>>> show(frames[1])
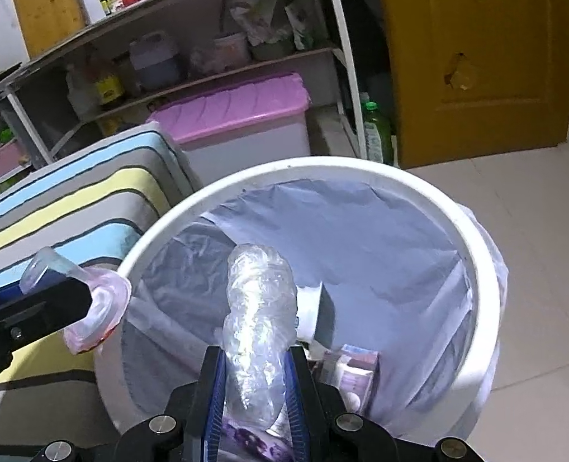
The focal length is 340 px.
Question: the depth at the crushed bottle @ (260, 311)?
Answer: Maybe 12 centimeters.

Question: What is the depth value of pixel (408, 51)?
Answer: Pixel (408, 51) sits about 84 centimeters away.

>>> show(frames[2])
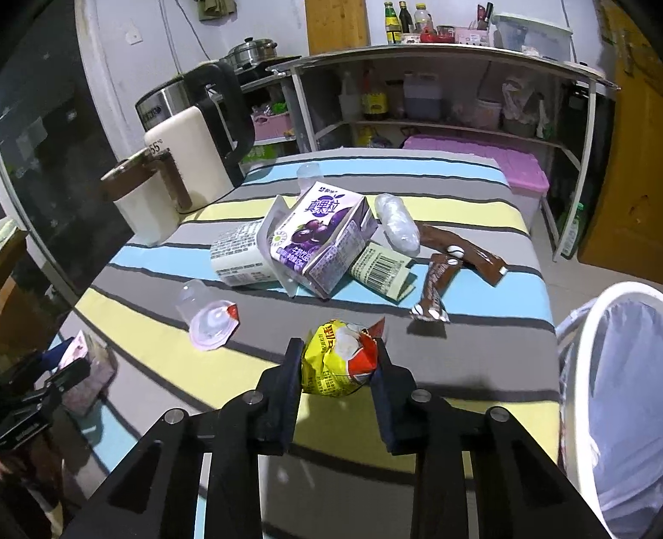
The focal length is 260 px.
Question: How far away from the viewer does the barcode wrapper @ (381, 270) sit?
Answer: About 18 centimeters.

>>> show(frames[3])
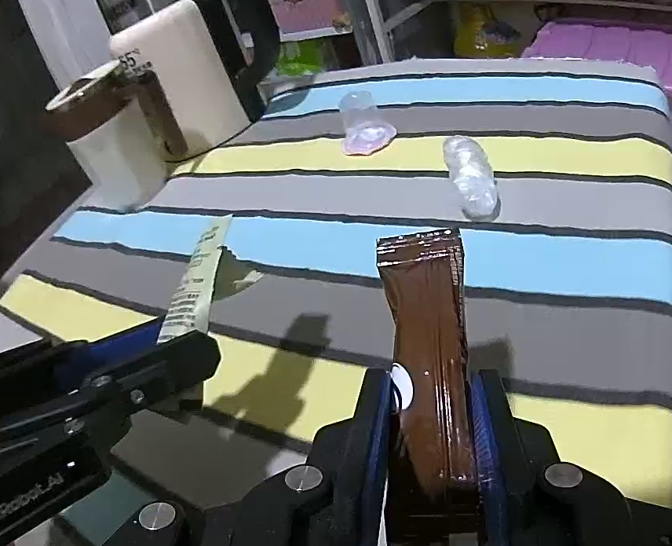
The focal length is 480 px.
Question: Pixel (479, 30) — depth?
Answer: Estimated at 116 centimeters.

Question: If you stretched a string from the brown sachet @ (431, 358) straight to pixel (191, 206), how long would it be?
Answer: Just about 34 centimeters.

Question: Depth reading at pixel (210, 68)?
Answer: Roughly 45 centimeters.

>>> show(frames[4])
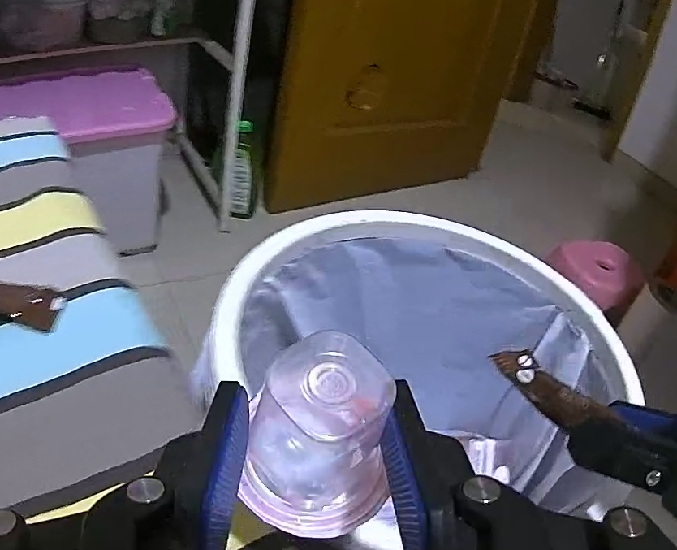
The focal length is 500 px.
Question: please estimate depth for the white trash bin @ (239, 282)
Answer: Close to 26 centimeters.

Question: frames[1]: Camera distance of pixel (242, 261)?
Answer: 14 centimeters from the camera.

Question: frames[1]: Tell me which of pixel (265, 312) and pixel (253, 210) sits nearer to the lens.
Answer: I'd say pixel (265, 312).

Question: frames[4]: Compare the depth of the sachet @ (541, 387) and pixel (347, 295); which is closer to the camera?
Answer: Closer: the sachet @ (541, 387)

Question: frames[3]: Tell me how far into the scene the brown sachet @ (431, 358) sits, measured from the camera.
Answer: The depth is 12 centimeters.

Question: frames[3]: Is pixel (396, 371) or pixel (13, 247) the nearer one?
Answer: Should be pixel (396, 371).

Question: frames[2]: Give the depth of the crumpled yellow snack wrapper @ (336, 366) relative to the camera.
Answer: 10 centimeters or so.

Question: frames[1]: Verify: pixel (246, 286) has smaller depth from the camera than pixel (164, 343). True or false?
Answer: True.

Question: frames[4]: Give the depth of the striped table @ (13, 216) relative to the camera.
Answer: Around 26 centimeters.

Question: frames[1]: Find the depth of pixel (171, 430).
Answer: Its depth is about 7 centimeters.

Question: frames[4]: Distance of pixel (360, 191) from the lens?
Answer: 138 centimeters or so.

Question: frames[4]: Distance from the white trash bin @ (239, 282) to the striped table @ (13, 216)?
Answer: Around 16 centimeters, point to point.

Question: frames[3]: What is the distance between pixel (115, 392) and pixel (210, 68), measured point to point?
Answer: Close to 40 centimeters.

